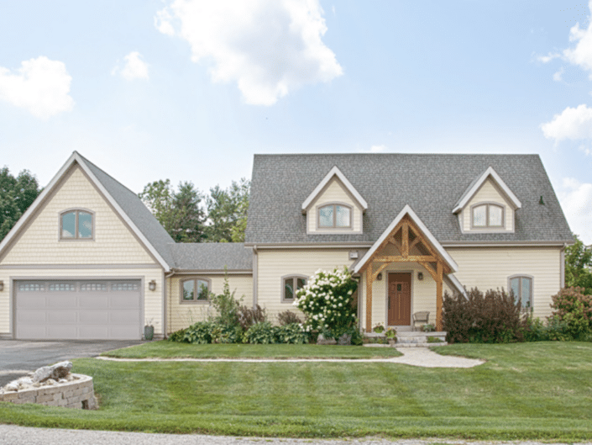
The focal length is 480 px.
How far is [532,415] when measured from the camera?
9422 millimetres

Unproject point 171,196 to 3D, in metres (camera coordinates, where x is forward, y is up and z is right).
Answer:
(49.62, 2.68, -12.83)

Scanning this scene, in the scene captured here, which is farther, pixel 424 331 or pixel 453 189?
pixel 453 189

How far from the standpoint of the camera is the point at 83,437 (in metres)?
6.73

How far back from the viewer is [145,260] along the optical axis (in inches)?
770

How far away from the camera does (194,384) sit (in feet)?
36.9

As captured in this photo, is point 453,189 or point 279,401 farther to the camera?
point 453,189

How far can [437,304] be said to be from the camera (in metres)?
18.2

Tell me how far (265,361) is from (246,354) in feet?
3.85

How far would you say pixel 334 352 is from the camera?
50.2 ft

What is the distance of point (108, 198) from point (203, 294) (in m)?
5.75

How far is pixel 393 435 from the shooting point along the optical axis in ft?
24.1

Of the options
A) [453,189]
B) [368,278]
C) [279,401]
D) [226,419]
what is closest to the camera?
[226,419]

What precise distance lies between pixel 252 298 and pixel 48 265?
27.9ft

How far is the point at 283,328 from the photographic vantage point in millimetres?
18400

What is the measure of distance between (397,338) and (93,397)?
1107 centimetres

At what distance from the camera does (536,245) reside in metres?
20.4

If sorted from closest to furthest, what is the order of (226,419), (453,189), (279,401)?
1. (226,419)
2. (279,401)
3. (453,189)

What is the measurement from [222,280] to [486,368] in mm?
12011

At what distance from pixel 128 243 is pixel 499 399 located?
14.7m

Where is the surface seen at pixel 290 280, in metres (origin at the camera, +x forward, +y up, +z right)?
(20.16, -2.42, -0.25)

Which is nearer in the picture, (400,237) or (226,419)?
(226,419)

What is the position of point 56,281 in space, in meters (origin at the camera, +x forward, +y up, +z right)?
(19.73, -2.43, -9.88)
